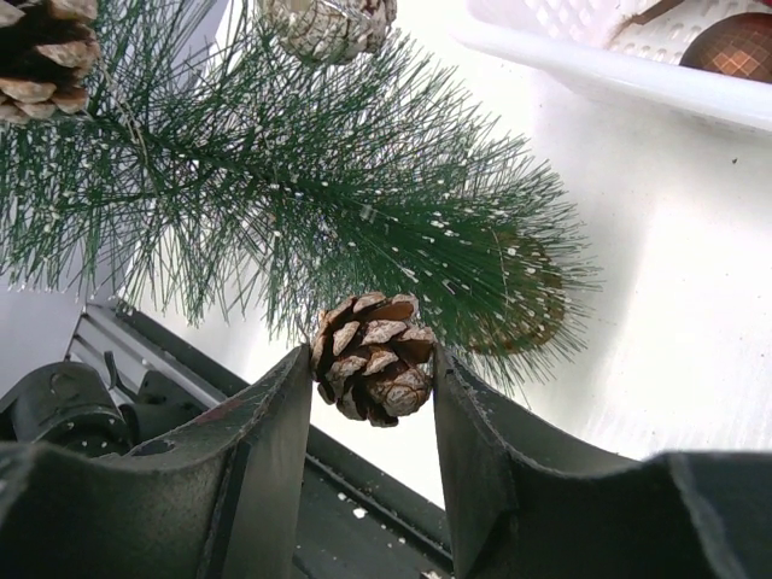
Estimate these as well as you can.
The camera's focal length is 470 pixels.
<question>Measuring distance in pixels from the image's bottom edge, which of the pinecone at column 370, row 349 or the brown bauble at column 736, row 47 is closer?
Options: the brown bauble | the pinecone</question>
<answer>the pinecone</answer>
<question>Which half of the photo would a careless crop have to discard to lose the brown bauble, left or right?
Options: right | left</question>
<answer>right</answer>
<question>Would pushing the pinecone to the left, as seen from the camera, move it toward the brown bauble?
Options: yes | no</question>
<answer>no</answer>
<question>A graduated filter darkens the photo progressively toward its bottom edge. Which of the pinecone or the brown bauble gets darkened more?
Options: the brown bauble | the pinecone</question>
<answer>the pinecone</answer>
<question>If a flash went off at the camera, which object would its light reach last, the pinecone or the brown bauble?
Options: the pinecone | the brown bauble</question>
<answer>the brown bauble</answer>
